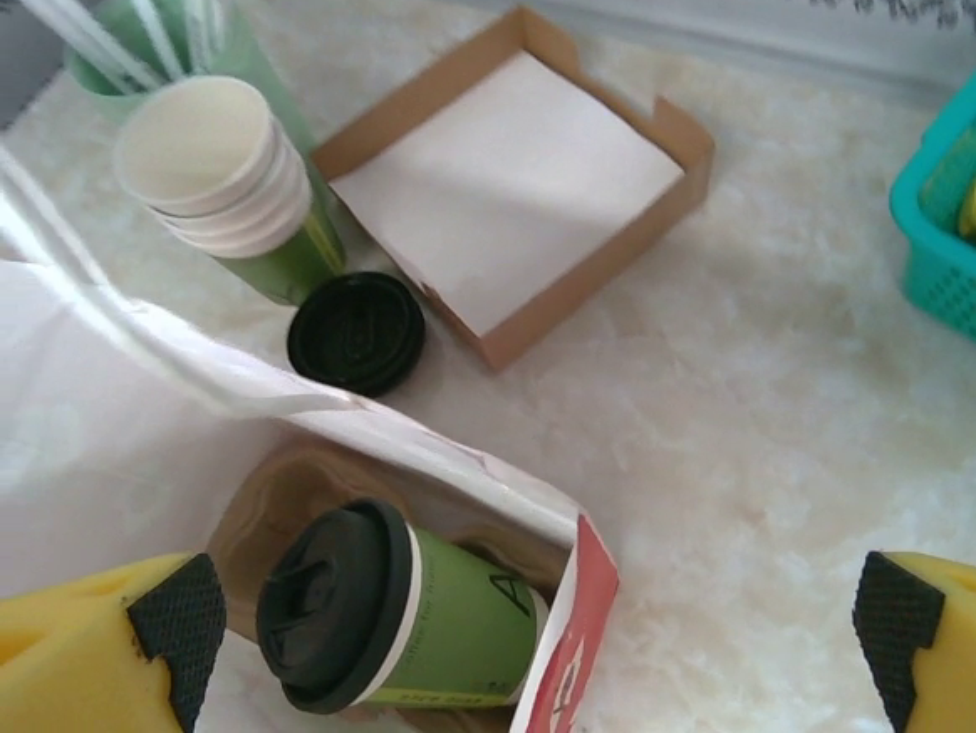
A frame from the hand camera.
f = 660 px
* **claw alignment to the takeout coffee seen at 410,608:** left 2.0 in, then down 5.4 in
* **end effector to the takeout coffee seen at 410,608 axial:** 4.7 in
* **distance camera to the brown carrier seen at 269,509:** 15.0 in
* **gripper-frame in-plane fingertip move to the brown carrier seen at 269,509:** left 6.1 in, then down 7.2 in
